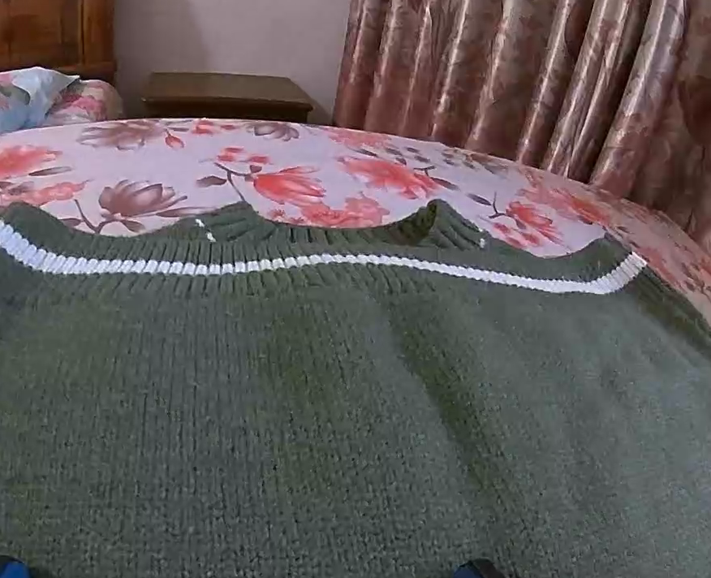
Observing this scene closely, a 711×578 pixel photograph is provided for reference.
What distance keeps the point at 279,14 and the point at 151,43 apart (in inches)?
16.77

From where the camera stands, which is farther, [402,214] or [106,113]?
[106,113]

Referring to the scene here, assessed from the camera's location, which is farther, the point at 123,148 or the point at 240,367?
the point at 123,148

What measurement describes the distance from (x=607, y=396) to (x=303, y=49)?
1.68 metres

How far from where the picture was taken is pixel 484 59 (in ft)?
2.92

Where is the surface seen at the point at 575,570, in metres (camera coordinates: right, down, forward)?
(0.063, 0.068, 0.108)

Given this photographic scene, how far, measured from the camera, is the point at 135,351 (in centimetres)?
14.0

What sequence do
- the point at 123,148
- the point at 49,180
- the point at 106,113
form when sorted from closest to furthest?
the point at 49,180
the point at 123,148
the point at 106,113

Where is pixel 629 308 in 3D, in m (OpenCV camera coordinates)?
(0.152, 0.001, 0.247)

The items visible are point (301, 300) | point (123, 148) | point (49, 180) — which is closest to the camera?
point (301, 300)

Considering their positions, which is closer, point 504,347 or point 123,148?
point 504,347

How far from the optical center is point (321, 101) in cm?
171.7

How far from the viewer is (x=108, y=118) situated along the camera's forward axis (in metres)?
1.13

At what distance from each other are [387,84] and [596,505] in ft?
4.28

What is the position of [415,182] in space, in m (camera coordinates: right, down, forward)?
(0.048, -0.083, 0.380)

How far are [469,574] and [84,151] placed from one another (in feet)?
1.19

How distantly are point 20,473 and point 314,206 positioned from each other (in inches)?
9.25

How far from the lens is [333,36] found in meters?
1.58

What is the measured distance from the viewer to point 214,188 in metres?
0.30

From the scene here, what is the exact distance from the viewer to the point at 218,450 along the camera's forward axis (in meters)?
0.12

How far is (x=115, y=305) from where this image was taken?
6.14 inches

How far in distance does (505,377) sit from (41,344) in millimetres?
153

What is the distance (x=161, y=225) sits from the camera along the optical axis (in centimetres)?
25.3
